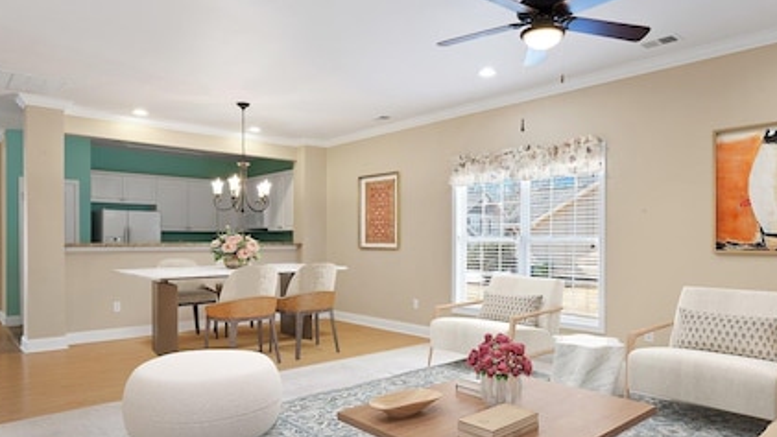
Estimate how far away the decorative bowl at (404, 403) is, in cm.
244.7
